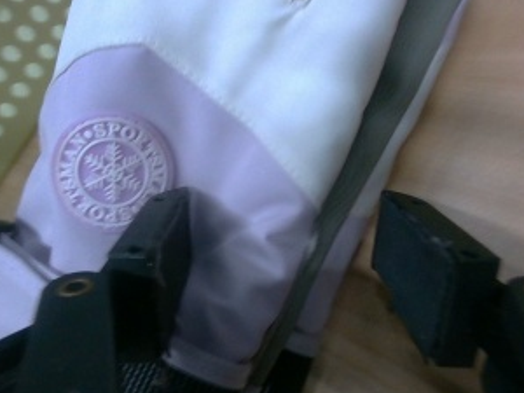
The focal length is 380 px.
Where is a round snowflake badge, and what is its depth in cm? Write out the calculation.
Location: (114, 163)
Opposite edges: (66, 206), (153, 130)
Apparent size = √((153 - 66)² + (206 - 130)²) = 116 px
Physical size ≈ 3.3 cm
Depth = focal length · physical size / apparent size = 380 · 3.3 / 116 = 10.8 cm
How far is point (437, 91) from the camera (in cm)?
13.3
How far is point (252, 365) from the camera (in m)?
0.093
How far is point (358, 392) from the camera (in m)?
0.108
